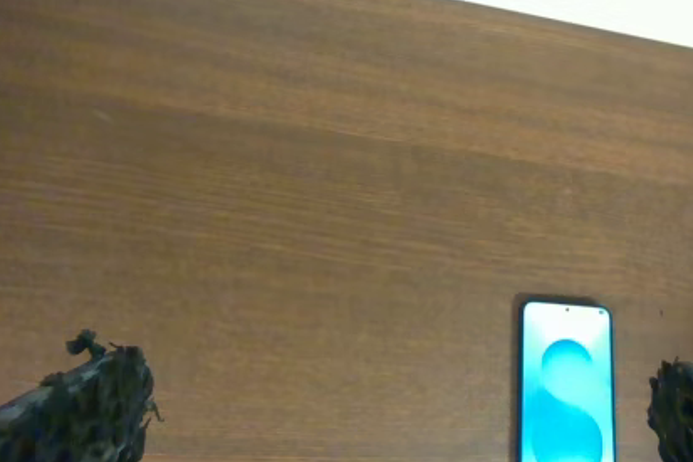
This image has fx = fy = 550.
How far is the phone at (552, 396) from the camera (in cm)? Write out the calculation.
Real size ≈ 7.5 cm
Edge pixels: (519, 396), (613, 396)
Size in pixels = 613 - 519 = 94 px
Depth = focal length × real size / size in pixels = 550 × 7.5 / 94 = 43.9 cm
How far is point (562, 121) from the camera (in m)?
0.49
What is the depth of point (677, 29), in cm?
52.3
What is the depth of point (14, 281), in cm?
37.3
